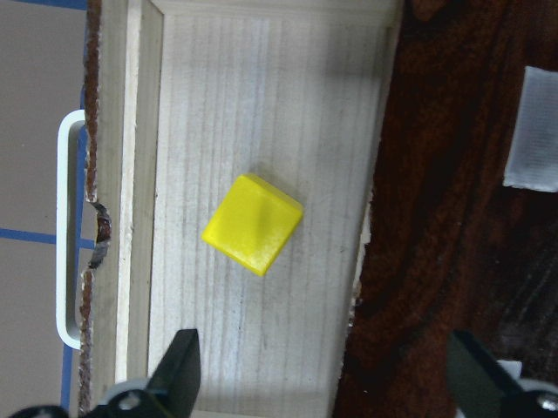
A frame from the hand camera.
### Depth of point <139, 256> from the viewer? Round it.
29 centimetres

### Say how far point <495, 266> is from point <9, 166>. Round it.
45 centimetres

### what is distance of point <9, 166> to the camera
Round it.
41 centimetres

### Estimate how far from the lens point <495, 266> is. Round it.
22 centimetres

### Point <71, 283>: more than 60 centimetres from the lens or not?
no

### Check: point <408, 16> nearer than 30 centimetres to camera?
yes

